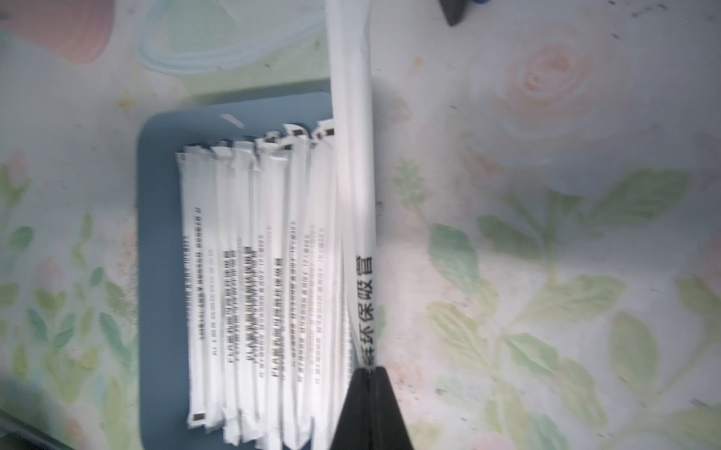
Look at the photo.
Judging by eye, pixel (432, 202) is 19.0 cm from the camera.
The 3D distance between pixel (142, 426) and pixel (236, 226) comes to 17.1 cm.
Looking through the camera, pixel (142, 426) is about 21.0 cm away.
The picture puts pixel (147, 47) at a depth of 25.9 cm.
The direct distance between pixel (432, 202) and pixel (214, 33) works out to 25.0 cm.
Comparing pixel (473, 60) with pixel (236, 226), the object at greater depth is pixel (236, 226).
